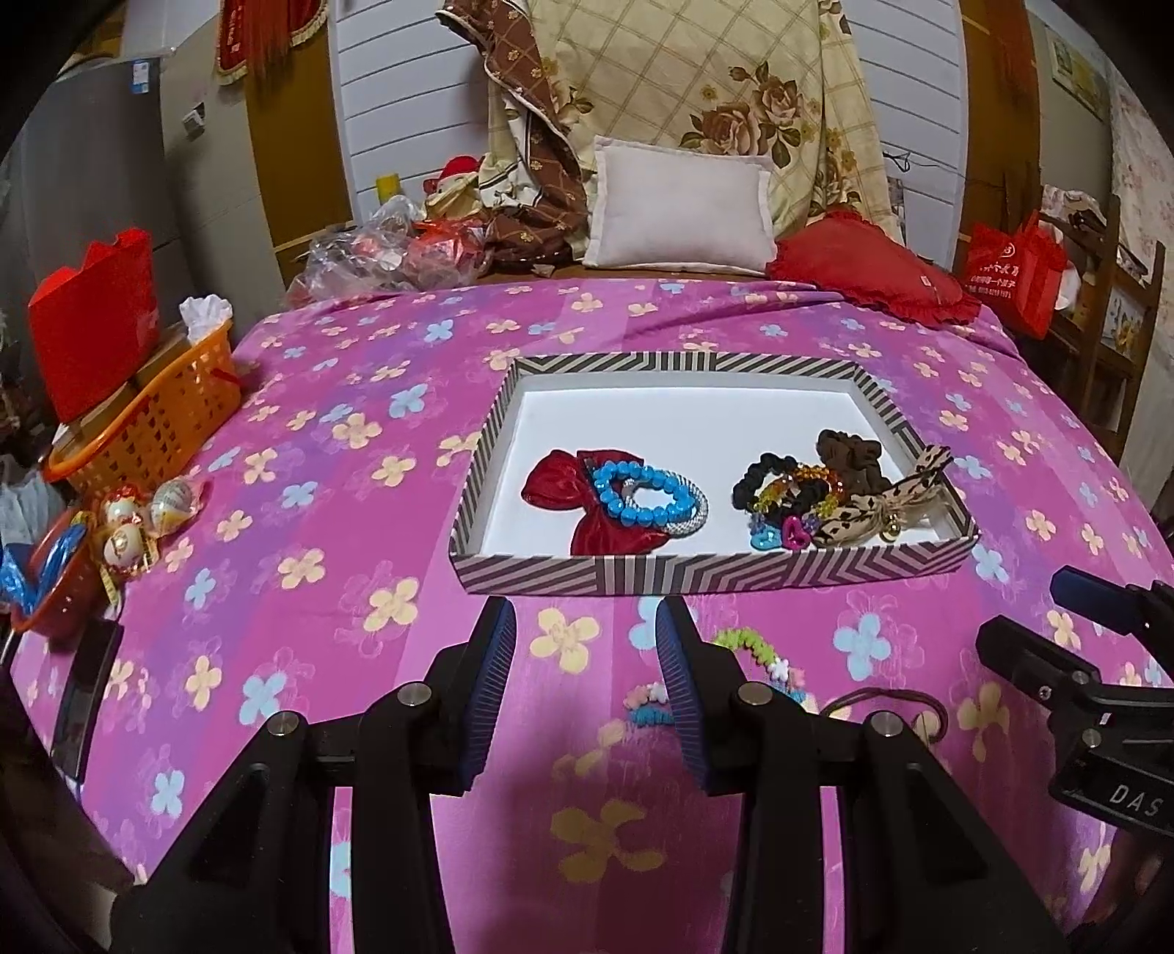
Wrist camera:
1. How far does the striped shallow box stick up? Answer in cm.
~3.1 cm
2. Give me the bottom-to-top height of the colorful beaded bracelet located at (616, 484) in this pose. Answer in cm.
~2.9 cm
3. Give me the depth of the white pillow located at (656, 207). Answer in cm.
~78.3 cm
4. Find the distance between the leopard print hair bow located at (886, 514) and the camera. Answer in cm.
~24.7 cm
